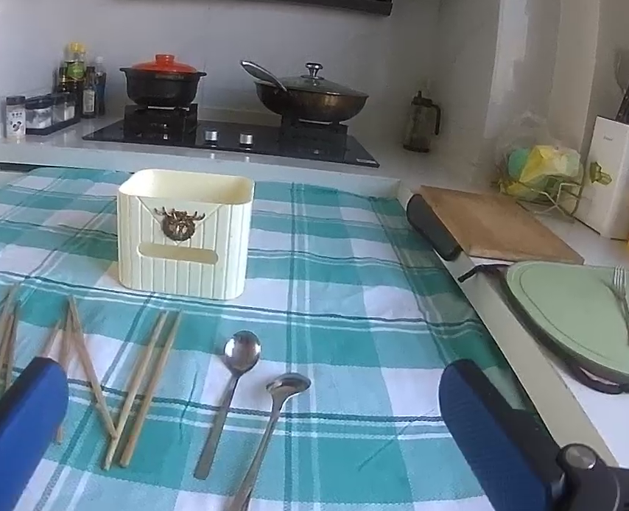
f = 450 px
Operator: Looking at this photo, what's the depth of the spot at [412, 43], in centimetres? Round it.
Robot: That's 142 cm.
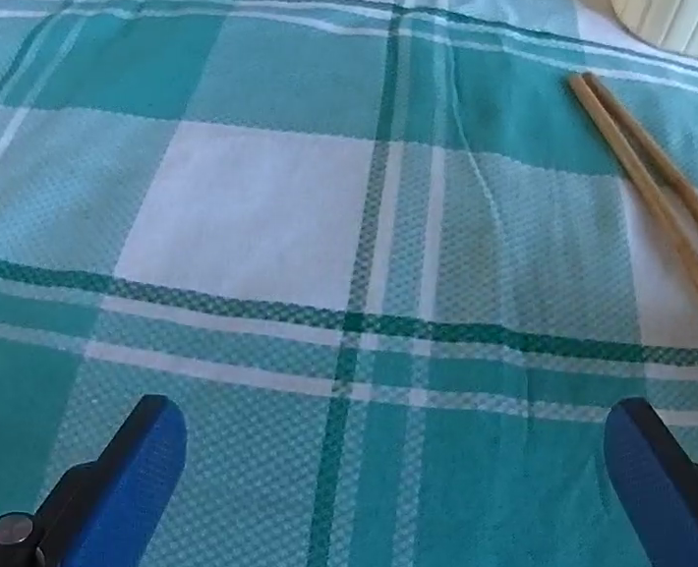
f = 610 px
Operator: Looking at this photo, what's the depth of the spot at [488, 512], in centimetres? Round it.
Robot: That's 15 cm.
